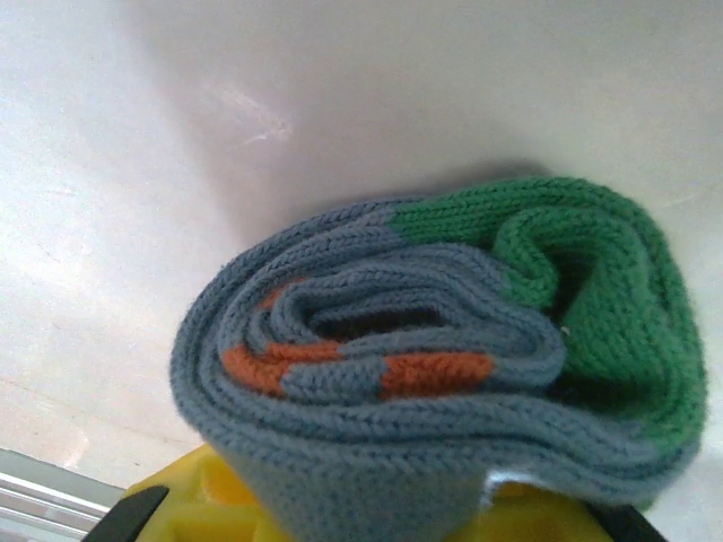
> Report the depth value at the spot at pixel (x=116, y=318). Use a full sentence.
Along the camera's viewing axis, the spot at pixel (x=116, y=318) is 9.8cm out.
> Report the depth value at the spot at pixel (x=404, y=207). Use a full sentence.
Along the camera's viewing axis, the spot at pixel (x=404, y=207) is 7.0cm out.
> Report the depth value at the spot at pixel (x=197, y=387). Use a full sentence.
Along the camera's viewing axis, the spot at pixel (x=197, y=387) is 6.6cm out.
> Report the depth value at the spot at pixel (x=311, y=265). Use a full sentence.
Along the camera's viewing axis, the spot at pixel (x=311, y=265) is 7.5cm out.
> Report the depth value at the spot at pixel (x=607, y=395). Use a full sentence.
Along the camera's viewing axis, the spot at pixel (x=607, y=395) is 6.9cm out.
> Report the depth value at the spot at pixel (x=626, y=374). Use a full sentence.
Along the camera's viewing axis, the spot at pixel (x=626, y=374) is 6.6cm out.
